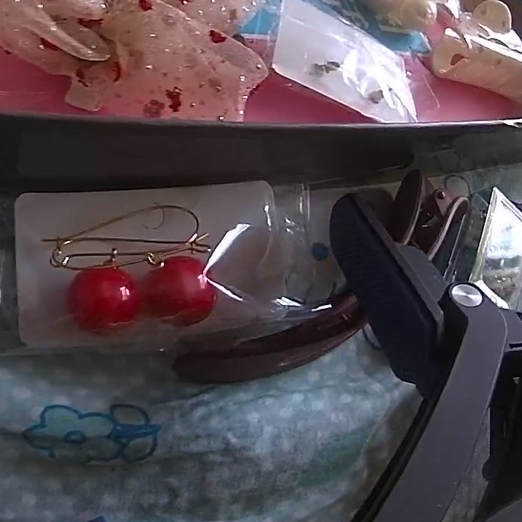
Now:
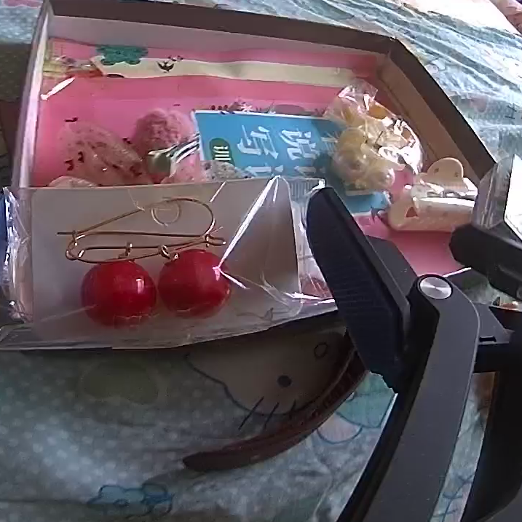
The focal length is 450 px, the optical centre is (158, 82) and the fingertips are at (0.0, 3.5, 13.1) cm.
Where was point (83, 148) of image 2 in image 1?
out of view
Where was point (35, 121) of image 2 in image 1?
out of view
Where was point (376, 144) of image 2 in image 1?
out of view
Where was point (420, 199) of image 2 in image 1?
[470, 37]
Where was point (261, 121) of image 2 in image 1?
out of view
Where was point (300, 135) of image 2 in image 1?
out of view
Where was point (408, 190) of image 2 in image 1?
[450, 34]
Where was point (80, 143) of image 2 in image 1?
out of view
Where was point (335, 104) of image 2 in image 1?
out of view
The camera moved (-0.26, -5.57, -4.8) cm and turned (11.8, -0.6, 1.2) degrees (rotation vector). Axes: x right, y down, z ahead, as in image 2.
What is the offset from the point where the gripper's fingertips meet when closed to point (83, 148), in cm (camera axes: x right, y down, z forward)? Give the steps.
Same point in image 1: out of view, so can't triangulate
Estimated depth ≈ 21.1 cm
Right of the camera = (x − centre x) × depth ÷ focal length = (83 − 158) × 21.1 ÷ 450 = -3.5 cm
Down from the camera = (y − centre y) × depth ÷ focal length = (148 − 82) × 21.1 ÷ 450 = 3.1 cm
From the fingertips = (right, down, depth) − fingertips = (-3.5, 3.1, 21.1) − (0.0, 3.5, 13.1) = (-3.5, -0.4, 8.0) cm
Would closing now pinch that exact spot? no
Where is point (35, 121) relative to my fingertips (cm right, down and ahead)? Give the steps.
Same point in image 1: out of view, so can't triangulate
Estimated depth ≈ 23.8 cm
Right of the camera ≈ -6.7 cm
Down from the camera ≈ 2.2 cm
From the fingertips = (right, down, depth) − fingertips = (-6.7, 2.2, 23.8) − (0.0, 3.5, 13.1) = (-6.7, -1.3, 10.7) cm
Would closing now pinch that exact spot? no
